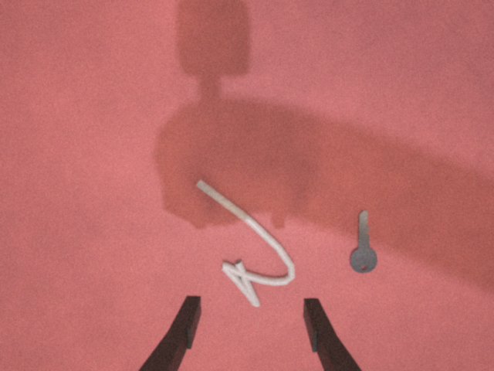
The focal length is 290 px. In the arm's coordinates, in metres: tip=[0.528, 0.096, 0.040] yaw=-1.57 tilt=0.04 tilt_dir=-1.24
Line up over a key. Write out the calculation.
Key: at (363, 248)
Spot straight below the gripper: (248, 244)
Offset right in the image ≈ 0.090 m
Offset up in the image ≈ -0.001 m
Image right, in the arm's axes = (cos(yaw), sin(yaw)) = (cos(-1.57), sin(-1.57)) = (0.001, -1.000)
Image up, in the arm's axes = (-sin(yaw), cos(yaw)) = (1.000, 0.001)
Move = offset right × image right + offset up × image up = 0.090 × (0.001, -1.000) + (-0.001) × (1.000, 0.001) = (-0.001, -0.090) m
Target = tip + move = (0.528, 0.096) + (-0.001, -0.090) = (0.527, 0.006) m
Distance to move = √((-0.001)² + (-0.090)²) = 0.090 m
Lined up before the move (within 0.02 m)? 0.090 ≥ 0.02, so no
